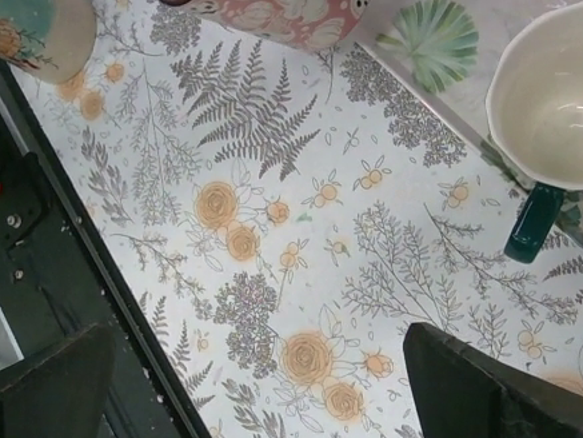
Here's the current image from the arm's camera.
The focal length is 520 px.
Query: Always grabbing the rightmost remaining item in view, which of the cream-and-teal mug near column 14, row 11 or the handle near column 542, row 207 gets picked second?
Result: the cream-and-teal mug
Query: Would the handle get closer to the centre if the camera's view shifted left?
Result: no
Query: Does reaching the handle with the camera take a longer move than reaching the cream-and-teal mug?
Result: no
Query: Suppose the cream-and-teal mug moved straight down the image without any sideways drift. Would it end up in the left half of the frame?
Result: yes
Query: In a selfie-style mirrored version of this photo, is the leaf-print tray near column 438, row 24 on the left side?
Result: yes
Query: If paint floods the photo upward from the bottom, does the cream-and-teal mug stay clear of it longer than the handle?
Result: yes
